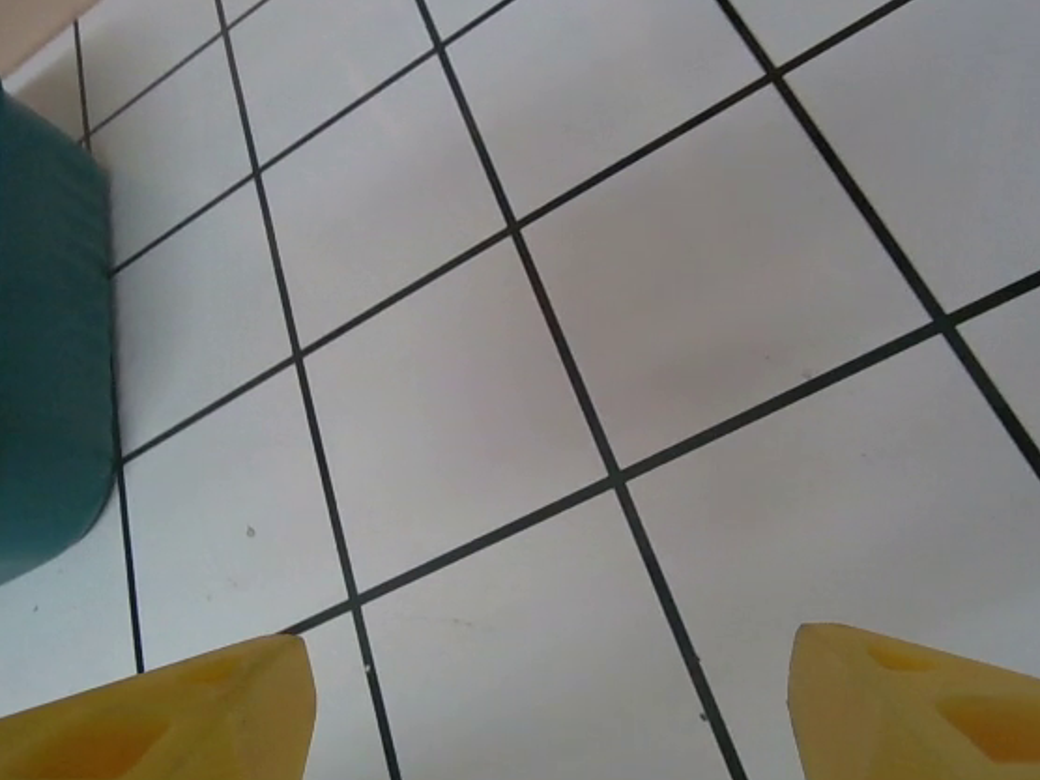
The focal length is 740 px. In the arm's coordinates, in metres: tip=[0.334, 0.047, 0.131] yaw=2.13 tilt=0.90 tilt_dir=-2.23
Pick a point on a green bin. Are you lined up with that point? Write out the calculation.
Green bin: at (21, 229)
Spot straight below the gripper: (730, 670)
Error right in the image: about -0.253 m
Error up in the image: about 0.174 m
Image right, in the arm's axes = (cos(yaw), sin(yaw)) = (cos(2.13), sin(2.13)) = (-0.531, 0.848)
Image up, in the arm's axes = (-sin(yaw), cos(yaw)) = (-0.848, -0.531)
Move = error right * image right + error up * image up = -0.253 * (-0.531, 0.848) + 0.174 * (-0.848, -0.531) = (-0.013, -0.307) m
Goal = tip + move = (0.334, 0.047) + (-0.013, -0.307) = (0.321, -0.260) m
Length of the move = sqrt((-0.013)^2 + (-0.307)^2) = 0.307 m
Lined up (within 0.02 m)? 0.307 >= 0.02, so no
